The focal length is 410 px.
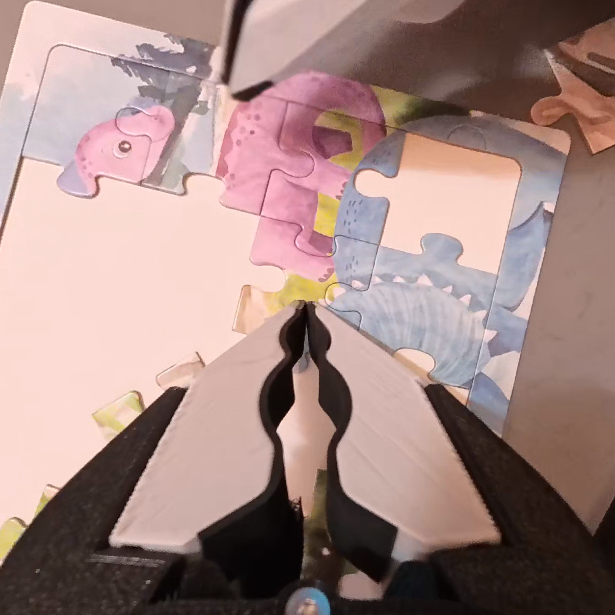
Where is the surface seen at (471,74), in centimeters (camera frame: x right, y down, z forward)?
(6.4, -8.9, 16.9)

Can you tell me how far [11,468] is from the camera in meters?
0.151

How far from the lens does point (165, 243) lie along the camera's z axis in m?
0.162

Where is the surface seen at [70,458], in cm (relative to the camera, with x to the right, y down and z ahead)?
(-8.9, 5.8, 15.1)

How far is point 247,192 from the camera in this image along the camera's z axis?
0.164 metres

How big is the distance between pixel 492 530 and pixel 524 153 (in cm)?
15.1

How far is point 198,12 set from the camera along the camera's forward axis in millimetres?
173

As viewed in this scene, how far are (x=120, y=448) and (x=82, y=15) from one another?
0.581ft

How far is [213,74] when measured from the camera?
17.1 cm

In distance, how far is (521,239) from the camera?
0.528 feet

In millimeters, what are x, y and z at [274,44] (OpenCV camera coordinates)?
(-9, -69, 118)

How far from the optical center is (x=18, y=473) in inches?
5.93

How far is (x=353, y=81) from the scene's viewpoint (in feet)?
0.557

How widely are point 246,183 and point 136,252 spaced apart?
50mm

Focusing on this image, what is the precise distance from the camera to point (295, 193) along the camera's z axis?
0.164m

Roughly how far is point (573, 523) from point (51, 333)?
0.171m
